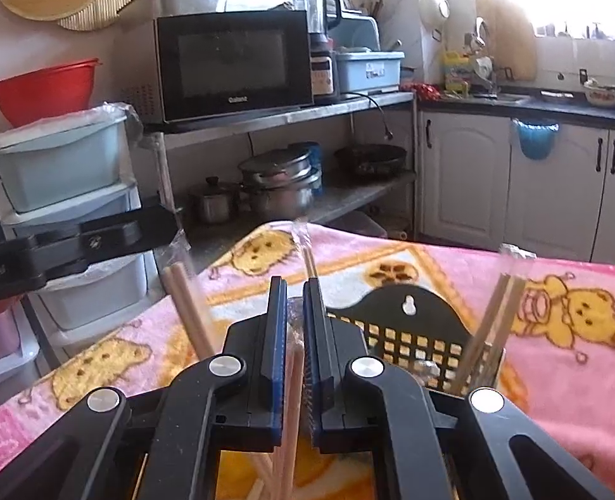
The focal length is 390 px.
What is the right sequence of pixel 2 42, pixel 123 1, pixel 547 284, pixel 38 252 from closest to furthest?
pixel 38 252
pixel 547 284
pixel 2 42
pixel 123 1

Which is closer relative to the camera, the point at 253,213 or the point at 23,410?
the point at 23,410

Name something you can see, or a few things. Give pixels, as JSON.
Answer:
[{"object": "blanket", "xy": [614, 348]}]

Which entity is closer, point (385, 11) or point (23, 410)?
point (23, 410)

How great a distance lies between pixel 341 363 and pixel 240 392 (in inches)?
0.96

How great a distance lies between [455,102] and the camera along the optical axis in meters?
1.456

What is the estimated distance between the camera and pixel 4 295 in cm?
10.1

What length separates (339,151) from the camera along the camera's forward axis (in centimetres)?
170.9

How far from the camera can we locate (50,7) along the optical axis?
2.454ft

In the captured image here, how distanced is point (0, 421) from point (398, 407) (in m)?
0.520

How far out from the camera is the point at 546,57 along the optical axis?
1.522 metres

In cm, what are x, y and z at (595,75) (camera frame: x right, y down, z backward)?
(142.0, -77.6, -135.7)

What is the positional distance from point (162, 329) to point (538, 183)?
1.428m

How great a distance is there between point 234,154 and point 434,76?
1185mm

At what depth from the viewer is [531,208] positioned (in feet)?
4.578

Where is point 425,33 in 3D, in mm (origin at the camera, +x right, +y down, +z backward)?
(617, -1074, -1684)

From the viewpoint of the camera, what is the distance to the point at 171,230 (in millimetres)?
171

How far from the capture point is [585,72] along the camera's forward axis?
1.395 m
